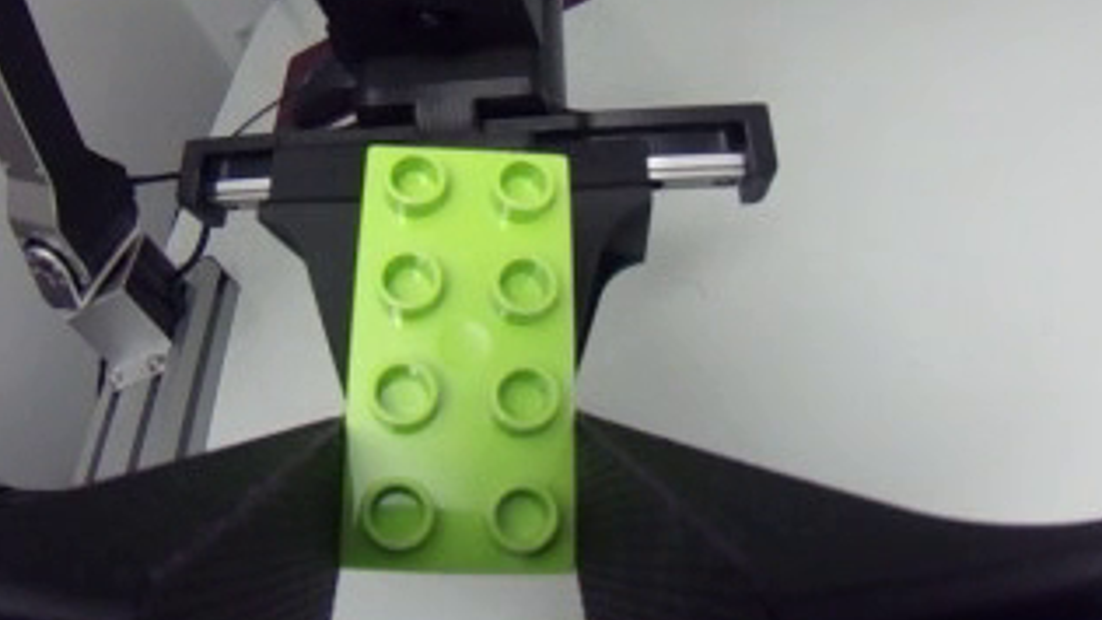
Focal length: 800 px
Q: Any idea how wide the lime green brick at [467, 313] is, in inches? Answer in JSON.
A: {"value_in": 1.3}
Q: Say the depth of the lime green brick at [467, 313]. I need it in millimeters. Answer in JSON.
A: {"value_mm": 118}
